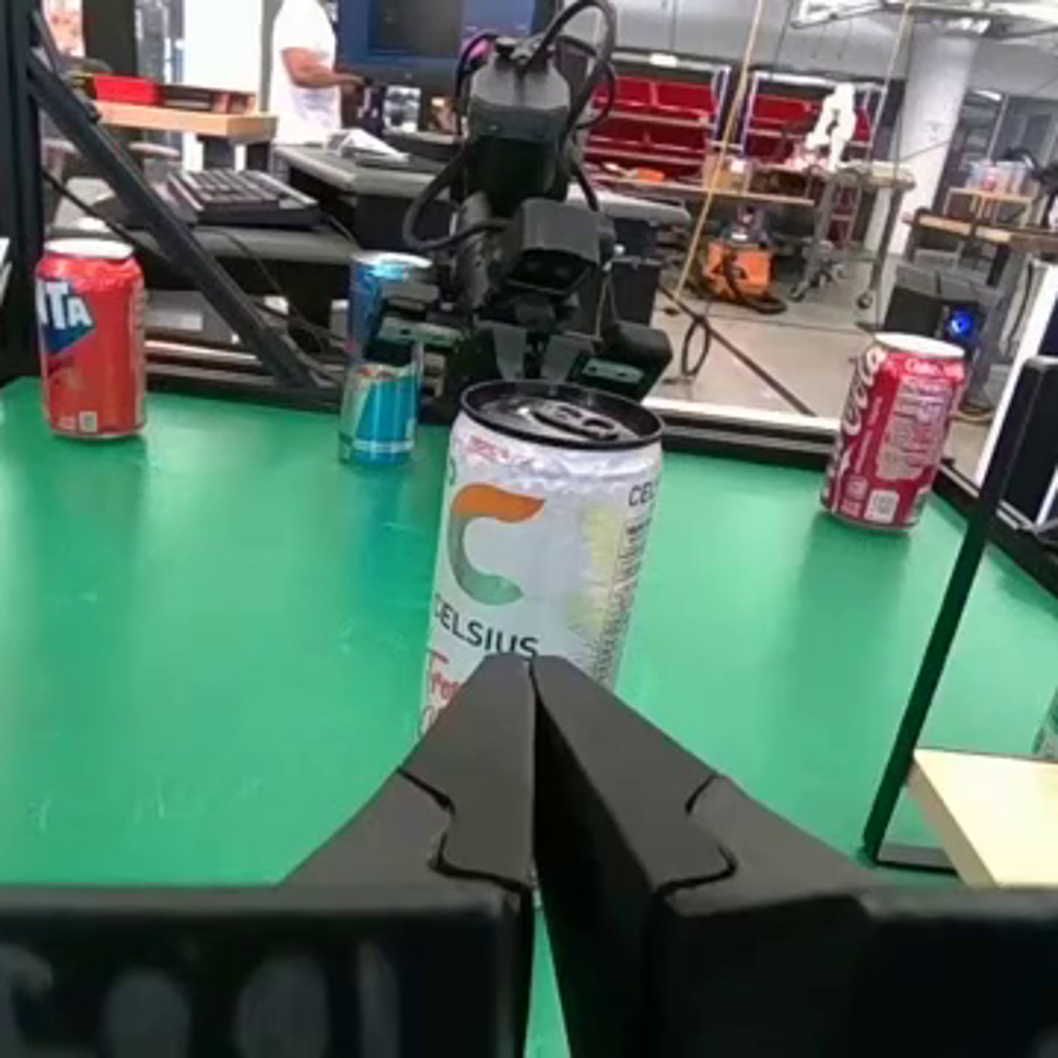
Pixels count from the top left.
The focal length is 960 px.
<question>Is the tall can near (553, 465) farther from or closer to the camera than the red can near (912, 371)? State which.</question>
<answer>Closer.</answer>
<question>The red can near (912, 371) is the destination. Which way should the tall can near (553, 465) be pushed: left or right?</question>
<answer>Right.</answer>
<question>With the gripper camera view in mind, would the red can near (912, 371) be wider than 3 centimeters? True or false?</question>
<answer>True.</answer>
